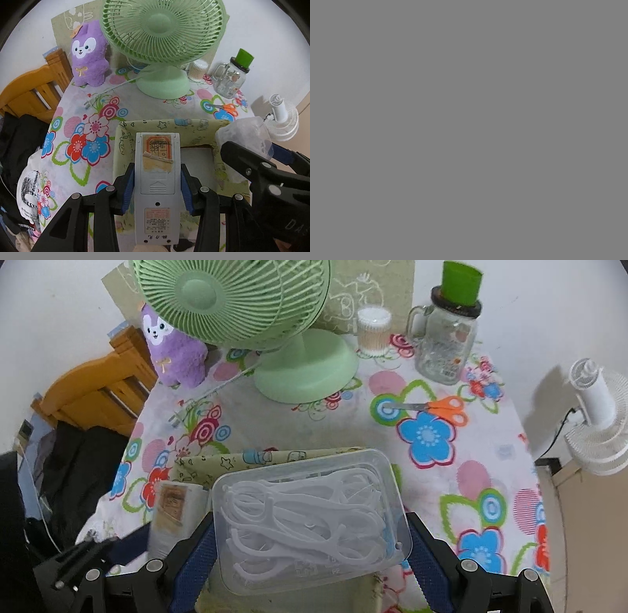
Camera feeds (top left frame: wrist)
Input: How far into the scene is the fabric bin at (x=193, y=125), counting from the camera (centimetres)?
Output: That's 17.6 cm.
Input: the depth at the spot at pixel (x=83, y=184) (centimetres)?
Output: 20.3 cm, roughly.
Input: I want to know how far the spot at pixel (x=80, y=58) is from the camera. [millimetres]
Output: About 236 mm from the camera.
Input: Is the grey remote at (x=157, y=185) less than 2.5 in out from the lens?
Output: no
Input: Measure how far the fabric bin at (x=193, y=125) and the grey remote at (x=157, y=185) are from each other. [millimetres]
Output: Looks like 112 mm.
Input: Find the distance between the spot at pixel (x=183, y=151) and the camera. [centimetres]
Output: The spot at pixel (x=183, y=151) sits about 24.7 cm away.
